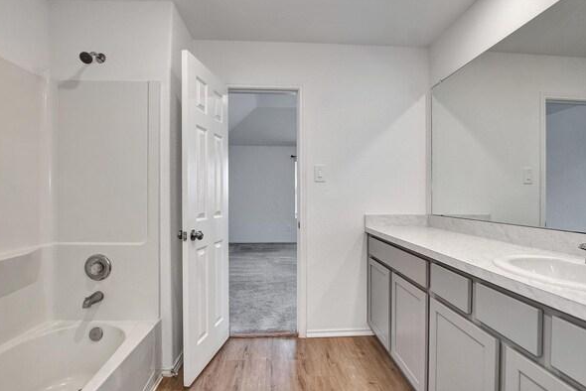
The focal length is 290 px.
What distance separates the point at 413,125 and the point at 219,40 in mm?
1663

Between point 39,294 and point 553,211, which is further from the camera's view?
point 39,294

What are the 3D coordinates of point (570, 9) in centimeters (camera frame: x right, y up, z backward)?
(121, 81, -125)

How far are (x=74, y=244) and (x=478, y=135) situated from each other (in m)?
2.59

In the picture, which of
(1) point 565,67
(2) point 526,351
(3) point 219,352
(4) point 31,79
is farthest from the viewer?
(3) point 219,352

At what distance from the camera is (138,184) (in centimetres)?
176

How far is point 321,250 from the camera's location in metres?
2.27

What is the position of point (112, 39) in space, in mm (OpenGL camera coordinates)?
(-1121, 972, -1759)

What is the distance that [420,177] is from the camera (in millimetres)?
2332

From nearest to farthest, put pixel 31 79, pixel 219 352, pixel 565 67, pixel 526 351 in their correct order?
pixel 526 351, pixel 565 67, pixel 31 79, pixel 219 352

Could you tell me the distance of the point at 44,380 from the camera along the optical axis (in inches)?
60.5

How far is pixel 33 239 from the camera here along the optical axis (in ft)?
5.29

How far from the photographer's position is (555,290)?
2.63ft

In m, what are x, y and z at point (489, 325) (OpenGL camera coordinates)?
(0.70, -0.47, -1.04)

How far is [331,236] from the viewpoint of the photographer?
2277 millimetres

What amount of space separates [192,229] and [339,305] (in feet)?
4.30

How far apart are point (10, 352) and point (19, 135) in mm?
1114

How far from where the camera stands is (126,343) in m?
1.50

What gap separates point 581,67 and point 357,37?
1.35 m

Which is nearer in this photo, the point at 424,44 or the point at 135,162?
the point at 135,162

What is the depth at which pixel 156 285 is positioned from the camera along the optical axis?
5.79 feet

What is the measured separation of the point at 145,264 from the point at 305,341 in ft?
4.24

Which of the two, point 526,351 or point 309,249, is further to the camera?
point 309,249
